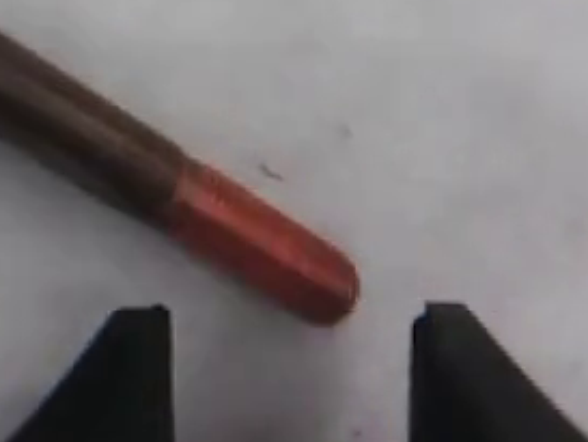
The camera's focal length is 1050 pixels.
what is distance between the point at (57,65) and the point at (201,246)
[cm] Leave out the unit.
2.9
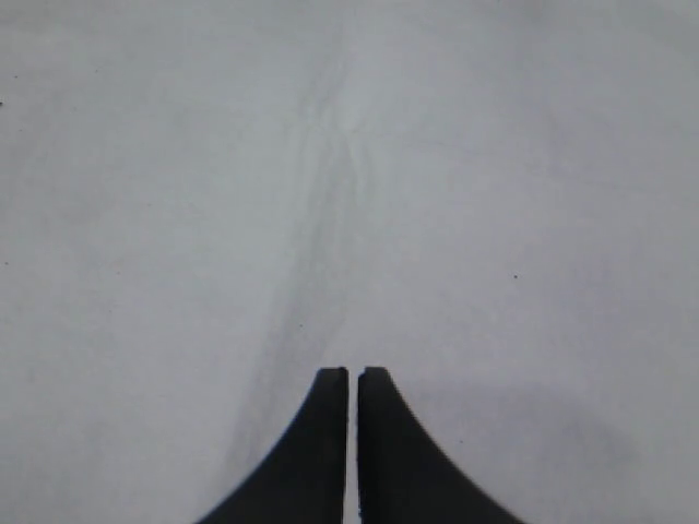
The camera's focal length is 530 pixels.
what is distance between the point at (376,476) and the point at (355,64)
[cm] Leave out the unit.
28.6
